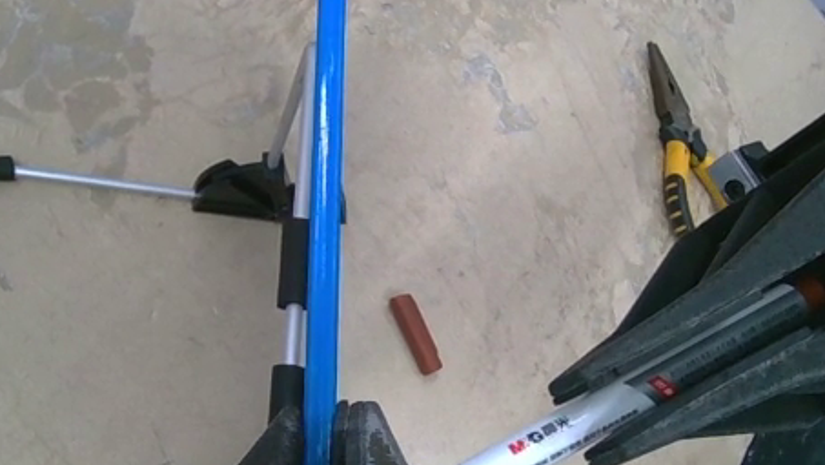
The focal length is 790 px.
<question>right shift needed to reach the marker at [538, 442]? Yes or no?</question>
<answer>Yes.</answer>
